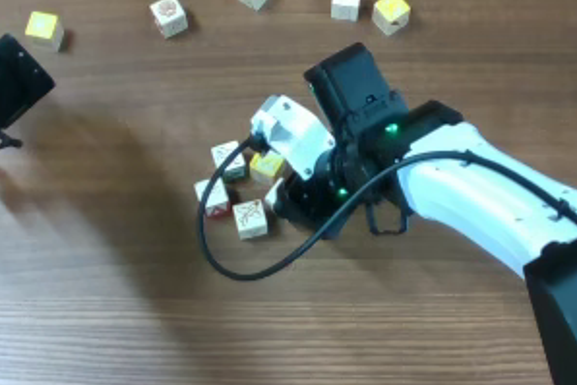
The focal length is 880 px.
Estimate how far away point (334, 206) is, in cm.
82.1
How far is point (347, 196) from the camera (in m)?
0.793
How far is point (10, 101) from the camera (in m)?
0.840
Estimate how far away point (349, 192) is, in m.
0.785
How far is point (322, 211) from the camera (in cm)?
82.3
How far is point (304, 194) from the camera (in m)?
0.818
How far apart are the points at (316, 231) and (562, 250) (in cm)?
35.8
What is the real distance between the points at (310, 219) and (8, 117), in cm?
30.3
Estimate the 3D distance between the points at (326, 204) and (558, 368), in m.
0.344
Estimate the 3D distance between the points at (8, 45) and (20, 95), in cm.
6.1
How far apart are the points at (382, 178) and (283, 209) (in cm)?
23.6
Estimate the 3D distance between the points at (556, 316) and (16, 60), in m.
0.595
